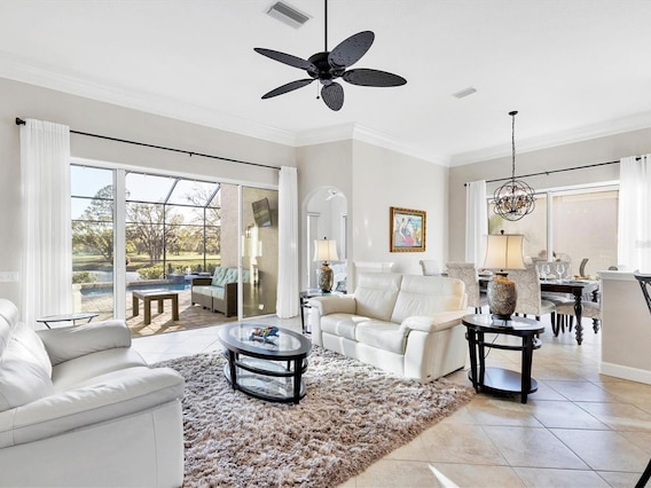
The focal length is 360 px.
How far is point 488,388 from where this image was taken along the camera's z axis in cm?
305

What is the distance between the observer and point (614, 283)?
11.7 feet

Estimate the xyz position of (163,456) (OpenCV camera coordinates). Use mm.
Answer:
(-757, 990, 1643)

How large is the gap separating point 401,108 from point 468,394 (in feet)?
12.2

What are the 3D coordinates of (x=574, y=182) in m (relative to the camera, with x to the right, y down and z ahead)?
(4.14, -1.02, 6.20)

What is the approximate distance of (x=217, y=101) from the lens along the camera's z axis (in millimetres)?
4715

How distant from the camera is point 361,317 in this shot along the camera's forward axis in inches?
158

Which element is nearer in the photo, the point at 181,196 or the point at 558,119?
the point at 558,119

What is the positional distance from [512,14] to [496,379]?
307 cm

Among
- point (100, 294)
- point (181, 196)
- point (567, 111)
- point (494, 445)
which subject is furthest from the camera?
point (181, 196)

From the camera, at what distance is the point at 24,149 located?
11.9 feet

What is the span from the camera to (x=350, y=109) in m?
5.08

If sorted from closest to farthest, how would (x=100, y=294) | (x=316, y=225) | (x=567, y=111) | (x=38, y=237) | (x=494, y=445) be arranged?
(x=494, y=445)
(x=38, y=237)
(x=100, y=294)
(x=567, y=111)
(x=316, y=225)

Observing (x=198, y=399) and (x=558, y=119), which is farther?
(x=558, y=119)

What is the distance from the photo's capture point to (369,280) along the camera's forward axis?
4.45m

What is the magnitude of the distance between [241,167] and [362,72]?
337cm

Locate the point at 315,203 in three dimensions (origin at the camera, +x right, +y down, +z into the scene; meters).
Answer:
(-0.26, -1.04, 9.18)

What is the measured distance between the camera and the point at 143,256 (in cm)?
670

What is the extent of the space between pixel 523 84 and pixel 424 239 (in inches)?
134

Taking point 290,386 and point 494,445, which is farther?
point 290,386

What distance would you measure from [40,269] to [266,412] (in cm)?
298

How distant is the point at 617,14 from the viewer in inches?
119

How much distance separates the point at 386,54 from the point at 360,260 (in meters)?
3.11
